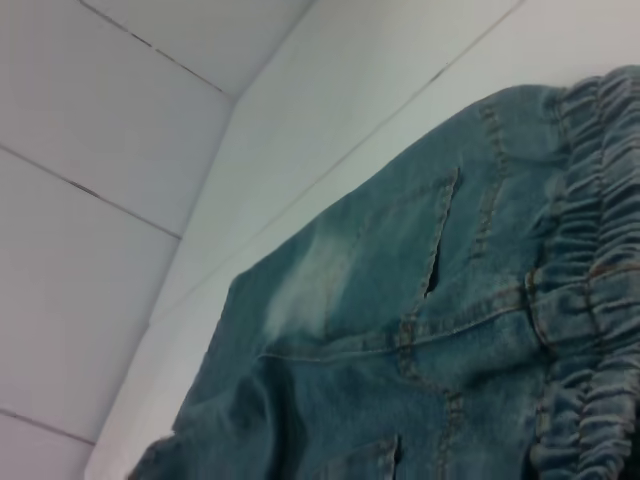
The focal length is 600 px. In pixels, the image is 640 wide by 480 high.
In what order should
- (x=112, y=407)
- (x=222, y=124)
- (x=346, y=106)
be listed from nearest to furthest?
(x=346, y=106), (x=112, y=407), (x=222, y=124)

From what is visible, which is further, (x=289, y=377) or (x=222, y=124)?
(x=222, y=124)

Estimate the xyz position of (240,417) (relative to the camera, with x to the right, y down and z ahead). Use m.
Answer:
(-0.059, 0.122, 0.421)

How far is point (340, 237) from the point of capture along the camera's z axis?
442mm

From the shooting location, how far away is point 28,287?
0.95 metres

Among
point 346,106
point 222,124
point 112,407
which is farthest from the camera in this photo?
point 222,124

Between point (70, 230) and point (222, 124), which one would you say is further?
point (222, 124)

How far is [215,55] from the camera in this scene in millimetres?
1211

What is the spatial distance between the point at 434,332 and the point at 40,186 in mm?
929

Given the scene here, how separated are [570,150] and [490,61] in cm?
19.7

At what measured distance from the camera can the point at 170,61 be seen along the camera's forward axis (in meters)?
1.25

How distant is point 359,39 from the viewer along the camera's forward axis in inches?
30.20

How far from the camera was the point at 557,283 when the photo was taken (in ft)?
0.72

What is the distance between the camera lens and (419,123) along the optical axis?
1.576 ft

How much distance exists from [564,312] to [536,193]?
64 mm

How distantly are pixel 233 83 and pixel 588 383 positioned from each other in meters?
1.16

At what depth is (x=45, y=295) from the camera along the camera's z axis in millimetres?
962

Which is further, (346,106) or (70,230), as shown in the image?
(70,230)

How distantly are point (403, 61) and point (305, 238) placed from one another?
210 mm

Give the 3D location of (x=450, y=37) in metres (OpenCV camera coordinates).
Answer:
(0.105, -0.172, 0.513)

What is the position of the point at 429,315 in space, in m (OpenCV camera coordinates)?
(0.045, 0.032, 0.264)

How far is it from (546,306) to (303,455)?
0.19 m

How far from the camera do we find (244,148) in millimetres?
1054
